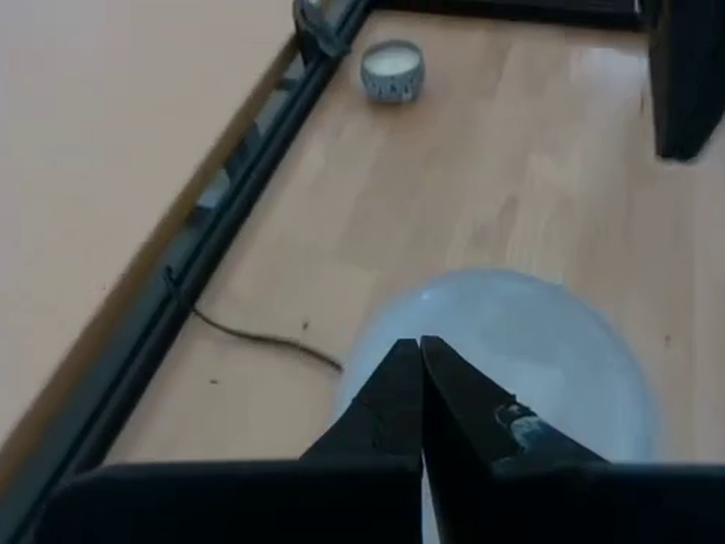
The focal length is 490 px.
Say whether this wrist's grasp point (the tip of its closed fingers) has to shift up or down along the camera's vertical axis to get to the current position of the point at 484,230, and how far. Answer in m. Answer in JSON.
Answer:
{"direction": "up", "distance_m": 0.053}

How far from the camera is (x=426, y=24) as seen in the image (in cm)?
56.0

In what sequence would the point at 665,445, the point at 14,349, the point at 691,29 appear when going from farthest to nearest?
the point at 14,349
the point at 665,445
the point at 691,29

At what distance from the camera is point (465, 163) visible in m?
0.431

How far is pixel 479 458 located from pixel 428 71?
1.674 feet

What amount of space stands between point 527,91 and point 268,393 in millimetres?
371

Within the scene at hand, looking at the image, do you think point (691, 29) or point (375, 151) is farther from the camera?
point (375, 151)

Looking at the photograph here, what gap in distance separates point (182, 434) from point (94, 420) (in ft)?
0.214

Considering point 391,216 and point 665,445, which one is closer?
point 665,445

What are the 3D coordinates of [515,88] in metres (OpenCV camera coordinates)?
(0.152, -0.182, 0.479)

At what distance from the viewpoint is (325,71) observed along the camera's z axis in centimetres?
51.7

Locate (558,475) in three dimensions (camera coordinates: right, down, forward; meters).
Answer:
(0.018, 0.019, 0.044)

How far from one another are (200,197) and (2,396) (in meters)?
0.223

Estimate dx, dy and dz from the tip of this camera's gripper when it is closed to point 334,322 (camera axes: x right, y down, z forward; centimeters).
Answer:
(-3.3, 1.7, 25.3)

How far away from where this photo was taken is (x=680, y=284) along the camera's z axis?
1.106 ft

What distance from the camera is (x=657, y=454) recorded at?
0.280m

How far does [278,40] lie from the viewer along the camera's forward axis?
0.583 metres

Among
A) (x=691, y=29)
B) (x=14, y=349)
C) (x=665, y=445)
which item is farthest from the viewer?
(x=14, y=349)

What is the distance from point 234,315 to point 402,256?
137mm

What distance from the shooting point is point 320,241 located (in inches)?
15.95

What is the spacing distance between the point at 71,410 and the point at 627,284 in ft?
1.331

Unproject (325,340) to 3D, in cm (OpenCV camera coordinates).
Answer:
(-2.6, 5.0, 35.5)

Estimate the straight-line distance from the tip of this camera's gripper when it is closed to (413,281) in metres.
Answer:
0.263

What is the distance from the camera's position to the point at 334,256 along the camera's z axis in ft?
1.297

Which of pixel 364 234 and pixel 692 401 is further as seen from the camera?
pixel 364 234

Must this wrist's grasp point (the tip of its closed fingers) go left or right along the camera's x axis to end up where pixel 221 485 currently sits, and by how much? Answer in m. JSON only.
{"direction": "left", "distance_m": 0.023}

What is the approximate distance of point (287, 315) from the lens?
1.217ft
